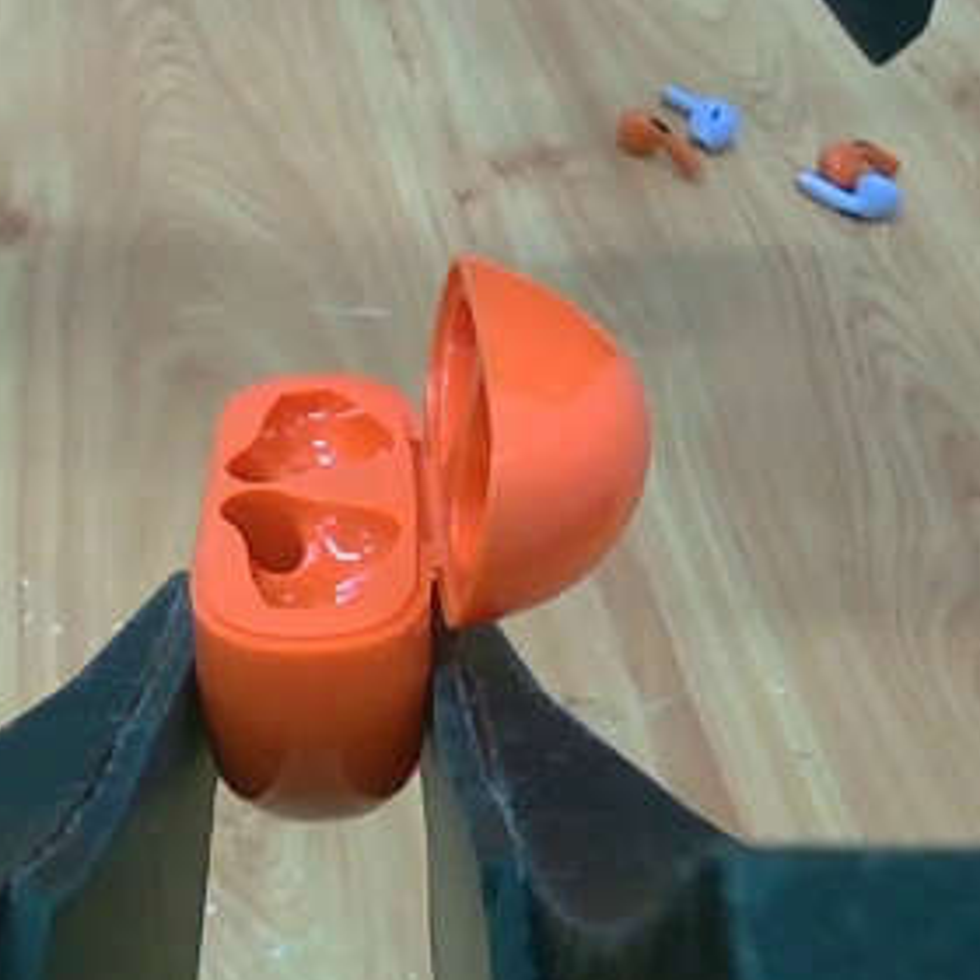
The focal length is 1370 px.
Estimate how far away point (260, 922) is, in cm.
27.9
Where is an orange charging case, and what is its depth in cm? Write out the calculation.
Pixel: (348, 519)
Edge pixels: (207, 715), (568, 306)
Size in the image = sqrt((568 - 207)^2 + (715 - 306)^2) = 546 px
Real size: about 4.7 cm
Depth = focal length * real size / size in the image = 1370 * 4.7 / 546 = 11.8 cm
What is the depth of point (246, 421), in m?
0.137
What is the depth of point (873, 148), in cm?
45.8
